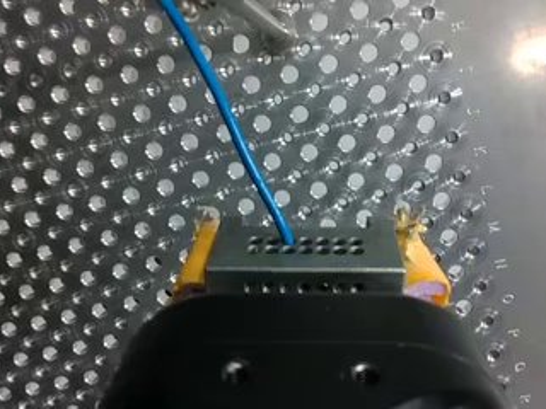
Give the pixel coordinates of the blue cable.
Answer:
(234, 128)

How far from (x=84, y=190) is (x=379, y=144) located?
0.163 meters

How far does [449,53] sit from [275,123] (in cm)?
9.2

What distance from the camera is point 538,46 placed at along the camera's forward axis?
237 millimetres

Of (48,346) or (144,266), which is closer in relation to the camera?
(144,266)

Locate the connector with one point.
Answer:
[302, 256]

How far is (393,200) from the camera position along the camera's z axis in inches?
10.37

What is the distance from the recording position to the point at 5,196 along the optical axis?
29.7 centimetres

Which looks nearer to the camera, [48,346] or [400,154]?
[400,154]

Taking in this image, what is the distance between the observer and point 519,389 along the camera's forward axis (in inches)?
10.81

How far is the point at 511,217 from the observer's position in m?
0.256

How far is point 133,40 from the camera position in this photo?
0.877ft

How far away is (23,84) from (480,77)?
0.236m

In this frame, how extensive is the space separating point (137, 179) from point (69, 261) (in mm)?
65

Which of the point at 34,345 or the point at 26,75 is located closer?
the point at 26,75

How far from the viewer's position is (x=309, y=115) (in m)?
0.261

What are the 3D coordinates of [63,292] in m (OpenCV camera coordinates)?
(-0.121, 0.051, 0.305)

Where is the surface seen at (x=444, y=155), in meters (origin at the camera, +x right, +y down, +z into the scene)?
(0.087, -0.025, 0.255)

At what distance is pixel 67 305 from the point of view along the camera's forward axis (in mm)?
307
